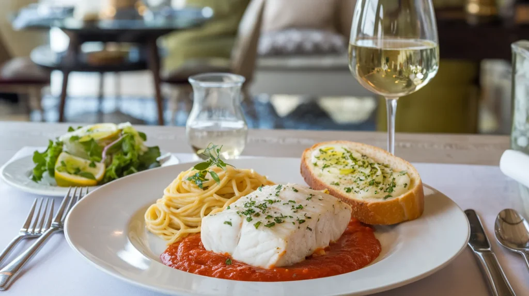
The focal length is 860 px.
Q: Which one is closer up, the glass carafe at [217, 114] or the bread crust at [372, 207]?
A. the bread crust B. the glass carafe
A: A
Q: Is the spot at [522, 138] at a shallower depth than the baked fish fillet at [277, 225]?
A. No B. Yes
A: A
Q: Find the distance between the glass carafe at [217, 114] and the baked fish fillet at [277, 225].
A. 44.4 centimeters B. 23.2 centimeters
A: B
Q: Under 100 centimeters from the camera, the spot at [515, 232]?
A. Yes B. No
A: A
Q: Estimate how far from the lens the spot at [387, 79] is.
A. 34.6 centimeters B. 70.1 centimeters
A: B
